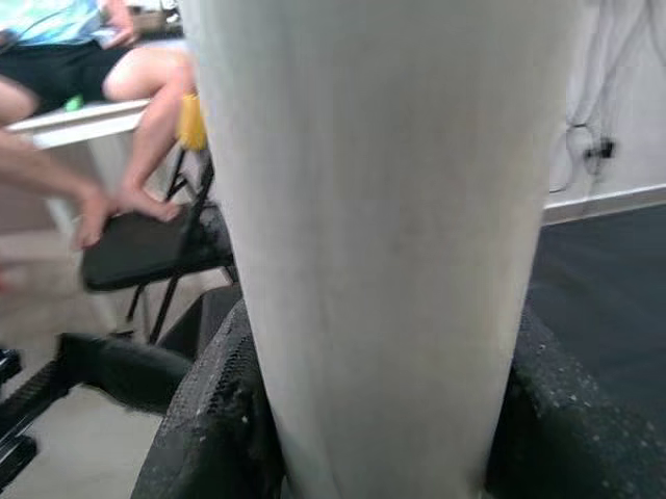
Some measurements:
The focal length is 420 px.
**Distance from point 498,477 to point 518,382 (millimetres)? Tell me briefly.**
The actual distance between point 518,382 and point 498,477 is close to 18 millimeters.

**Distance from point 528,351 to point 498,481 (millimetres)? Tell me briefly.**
The actual distance between point 498,481 and point 528,351 is close to 22 millimeters.

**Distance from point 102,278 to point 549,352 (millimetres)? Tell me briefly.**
The actual distance between point 549,352 and point 102,278 is close to 915 millimeters.

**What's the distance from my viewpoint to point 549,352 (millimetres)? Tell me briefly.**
Point 549,352 lies at roughly 65 millimeters from the camera.

